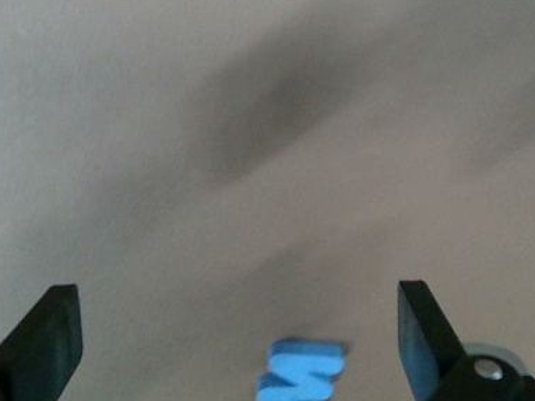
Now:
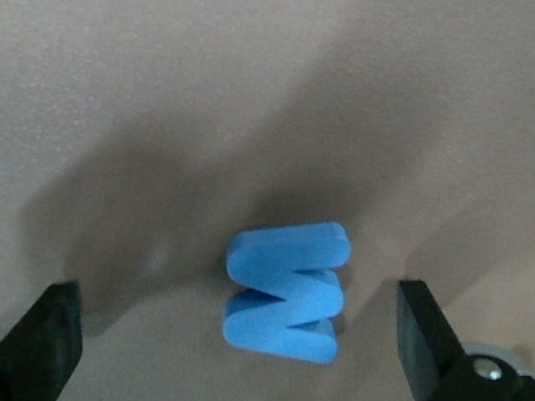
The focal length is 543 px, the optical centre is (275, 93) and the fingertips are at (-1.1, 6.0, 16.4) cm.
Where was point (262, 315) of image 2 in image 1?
[282, 392]
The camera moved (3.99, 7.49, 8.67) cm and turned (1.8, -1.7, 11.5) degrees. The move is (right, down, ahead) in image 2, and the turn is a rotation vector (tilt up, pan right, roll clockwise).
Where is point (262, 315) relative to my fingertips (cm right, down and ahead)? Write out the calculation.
Same point in image 1: (282, 392)
Lens distortion: small
Corrected for the turn = (282, 392) rotated by (-1.8, 1.7, -11.5) degrees = (361, 406)
Disparity in x = 361 - 262 = 99 px
Pixels from centre = 361 - 275 = 86 px
Depth = (focal length * move right - pixels from centre * move ahead) / disparity = (543 * 3.99 - 86 * 8.67) / 99 = (2166.57 - 745.62) / 99 = 1420.95 / 99 = 14.4 cm
Right of the camera = (x - centre x) * depth / focal length = (262 - 275) * 14.4 / 543 = -0.3 cm
Down from the camera = (y - centre y) * depth / focal length = (315 - 93) * 14.4 / 543 = 5.9 cm
From the fingertips = (right, down, depth) - fingertips = (-0.3, 5.9, 14.4) - (-1.1, 6.0, 16.4) = (0.8, -0.1, -2.0) cm
Between the fingers? yes
